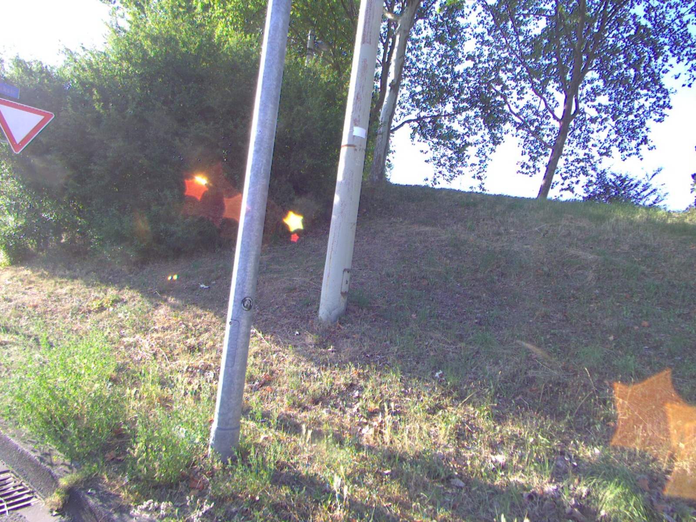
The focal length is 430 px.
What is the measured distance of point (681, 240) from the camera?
828 centimetres

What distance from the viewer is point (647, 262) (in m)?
7.57

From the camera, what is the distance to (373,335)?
527 centimetres

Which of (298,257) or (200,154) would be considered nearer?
(298,257)

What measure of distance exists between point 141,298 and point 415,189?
8952mm

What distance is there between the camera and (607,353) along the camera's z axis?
15.4 ft

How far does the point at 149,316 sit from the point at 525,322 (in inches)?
212

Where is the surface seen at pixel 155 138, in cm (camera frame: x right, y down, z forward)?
(-384, -234, 870)

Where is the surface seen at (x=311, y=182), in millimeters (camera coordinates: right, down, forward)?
(-873, -1821, 10444)

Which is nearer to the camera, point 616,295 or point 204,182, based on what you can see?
point 616,295

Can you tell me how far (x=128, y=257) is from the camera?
8727 millimetres

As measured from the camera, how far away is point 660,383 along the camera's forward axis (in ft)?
13.3

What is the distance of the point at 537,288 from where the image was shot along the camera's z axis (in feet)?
22.5

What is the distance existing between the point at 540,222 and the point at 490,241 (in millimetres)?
1835

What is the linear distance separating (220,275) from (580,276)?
6.19 metres

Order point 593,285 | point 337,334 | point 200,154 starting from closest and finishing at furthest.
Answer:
1. point 337,334
2. point 593,285
3. point 200,154

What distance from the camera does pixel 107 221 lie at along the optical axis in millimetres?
8090

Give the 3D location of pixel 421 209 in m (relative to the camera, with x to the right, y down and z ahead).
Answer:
(2.01, -1.35, 11.62)

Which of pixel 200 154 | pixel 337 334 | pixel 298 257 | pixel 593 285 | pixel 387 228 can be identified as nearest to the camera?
pixel 337 334

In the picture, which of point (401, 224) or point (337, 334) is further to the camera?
point (401, 224)

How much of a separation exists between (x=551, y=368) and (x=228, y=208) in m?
6.73

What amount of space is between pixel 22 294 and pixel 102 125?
3.43m

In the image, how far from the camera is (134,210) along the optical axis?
937 cm
